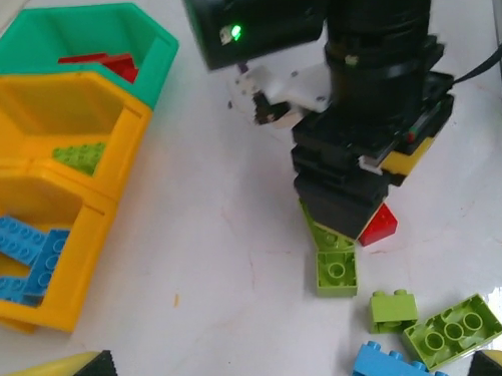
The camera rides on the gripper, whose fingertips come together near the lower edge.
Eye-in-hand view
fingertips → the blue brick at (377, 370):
189 mm
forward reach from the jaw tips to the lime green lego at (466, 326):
152 mm
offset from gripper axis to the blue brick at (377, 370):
60 mm to the right, 128 mm down
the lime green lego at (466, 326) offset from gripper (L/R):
128 mm to the right
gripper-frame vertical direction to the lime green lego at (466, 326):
down
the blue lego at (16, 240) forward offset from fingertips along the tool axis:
245 mm
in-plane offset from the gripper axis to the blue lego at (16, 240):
247 mm to the left, 95 mm down
